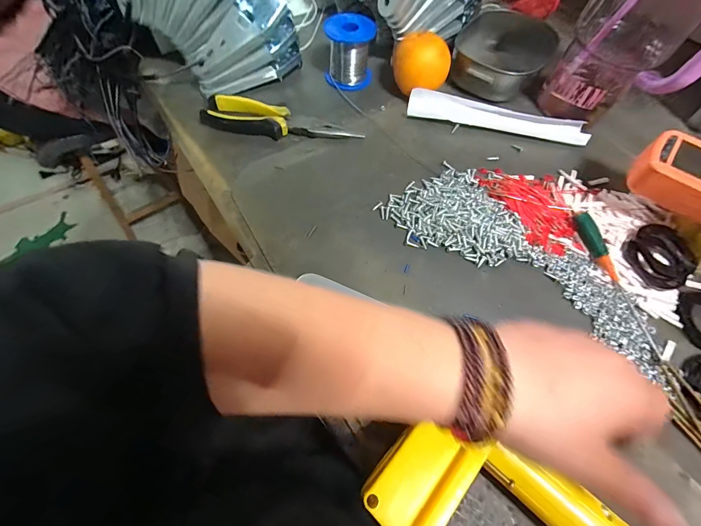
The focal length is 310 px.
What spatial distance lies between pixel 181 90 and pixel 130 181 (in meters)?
1.057

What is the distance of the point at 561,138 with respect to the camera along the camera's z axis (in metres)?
0.389

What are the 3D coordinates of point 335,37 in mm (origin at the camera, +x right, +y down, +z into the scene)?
(-19, -286, 394)

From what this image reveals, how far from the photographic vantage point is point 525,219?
327mm

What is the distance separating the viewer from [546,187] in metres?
0.360

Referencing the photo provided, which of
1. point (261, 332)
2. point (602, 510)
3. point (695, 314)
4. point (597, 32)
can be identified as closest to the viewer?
point (261, 332)

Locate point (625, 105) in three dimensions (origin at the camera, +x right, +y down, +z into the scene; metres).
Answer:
(0.410, -0.235, 0.465)

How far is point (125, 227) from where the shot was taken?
1104 millimetres

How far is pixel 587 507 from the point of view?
0.188 metres

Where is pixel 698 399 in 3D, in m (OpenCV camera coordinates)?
(0.290, 0.113, 0.259)

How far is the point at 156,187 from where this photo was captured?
1.323 m

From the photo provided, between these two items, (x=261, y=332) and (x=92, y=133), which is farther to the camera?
(x=92, y=133)

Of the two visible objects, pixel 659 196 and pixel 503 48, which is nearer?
pixel 659 196

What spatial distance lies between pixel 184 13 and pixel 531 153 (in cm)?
46.4

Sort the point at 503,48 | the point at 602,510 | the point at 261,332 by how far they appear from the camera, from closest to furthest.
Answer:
1. the point at 261,332
2. the point at 602,510
3. the point at 503,48

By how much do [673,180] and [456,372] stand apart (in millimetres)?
306

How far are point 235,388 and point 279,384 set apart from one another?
0.074ft

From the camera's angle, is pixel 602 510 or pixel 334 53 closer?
pixel 602 510

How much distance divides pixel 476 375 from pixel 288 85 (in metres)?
0.445

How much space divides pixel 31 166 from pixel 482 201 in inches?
62.93

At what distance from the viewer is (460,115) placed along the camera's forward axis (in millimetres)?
401

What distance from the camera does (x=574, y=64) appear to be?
0.383 metres

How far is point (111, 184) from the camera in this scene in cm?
132.9
